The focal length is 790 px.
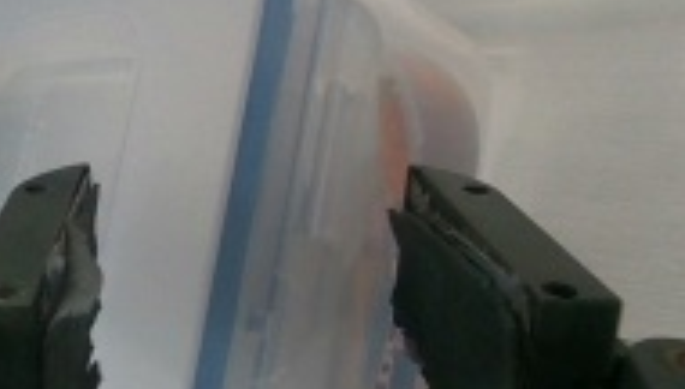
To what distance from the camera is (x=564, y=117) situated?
16.3 centimetres

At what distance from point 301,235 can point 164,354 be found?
0.02 meters

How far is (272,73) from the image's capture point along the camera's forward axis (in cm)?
9.3

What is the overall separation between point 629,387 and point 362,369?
0.04 metres

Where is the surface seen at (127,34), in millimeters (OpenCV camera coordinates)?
(-33, -25, 119)

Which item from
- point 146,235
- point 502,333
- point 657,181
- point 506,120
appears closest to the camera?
point 502,333

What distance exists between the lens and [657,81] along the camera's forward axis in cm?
15.7

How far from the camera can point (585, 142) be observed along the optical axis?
15.9 cm

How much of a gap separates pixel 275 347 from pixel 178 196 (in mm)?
22

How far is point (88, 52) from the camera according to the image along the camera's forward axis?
12.8 cm

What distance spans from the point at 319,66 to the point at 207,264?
0.03 m

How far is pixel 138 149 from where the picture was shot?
0.351ft

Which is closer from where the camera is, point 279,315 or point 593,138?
point 279,315

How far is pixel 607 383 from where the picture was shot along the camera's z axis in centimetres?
7.7

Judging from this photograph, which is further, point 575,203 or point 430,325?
point 575,203

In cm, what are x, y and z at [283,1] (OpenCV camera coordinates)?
(-0.7, -2.3, 9.5)

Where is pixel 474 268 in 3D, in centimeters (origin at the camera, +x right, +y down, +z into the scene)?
(1.3, 0.7, 8.3)

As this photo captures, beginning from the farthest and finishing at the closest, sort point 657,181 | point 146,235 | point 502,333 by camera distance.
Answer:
point 657,181 → point 146,235 → point 502,333

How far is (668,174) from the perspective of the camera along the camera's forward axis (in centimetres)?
14.7

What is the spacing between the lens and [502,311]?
0.08 meters

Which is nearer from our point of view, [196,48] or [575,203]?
[196,48]

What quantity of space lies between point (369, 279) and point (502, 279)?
0.096 feet
